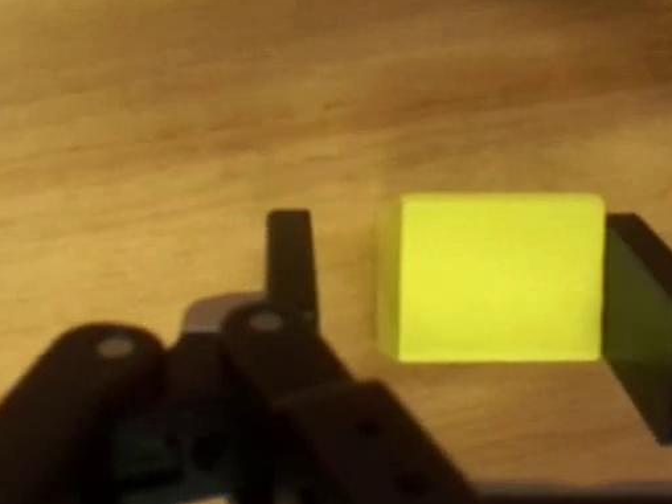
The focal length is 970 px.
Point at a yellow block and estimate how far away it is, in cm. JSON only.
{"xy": [492, 254], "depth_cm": 15.8}
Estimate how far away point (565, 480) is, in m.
0.19
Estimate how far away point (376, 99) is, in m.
0.18
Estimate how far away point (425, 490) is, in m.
0.09
